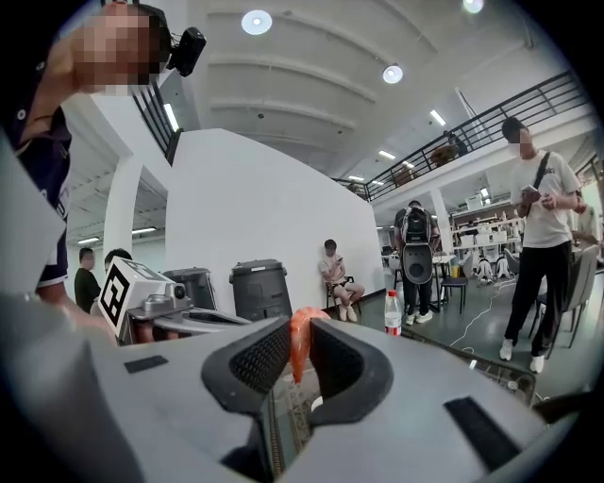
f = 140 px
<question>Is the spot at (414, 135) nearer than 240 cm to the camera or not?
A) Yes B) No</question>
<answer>B)</answer>
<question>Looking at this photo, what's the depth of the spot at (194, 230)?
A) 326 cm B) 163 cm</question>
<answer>B)</answer>
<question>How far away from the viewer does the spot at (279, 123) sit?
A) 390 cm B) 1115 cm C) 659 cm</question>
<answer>A)</answer>
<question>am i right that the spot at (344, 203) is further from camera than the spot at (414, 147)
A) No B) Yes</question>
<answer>A)</answer>
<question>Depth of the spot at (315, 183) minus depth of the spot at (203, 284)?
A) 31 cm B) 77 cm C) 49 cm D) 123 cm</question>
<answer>D)</answer>
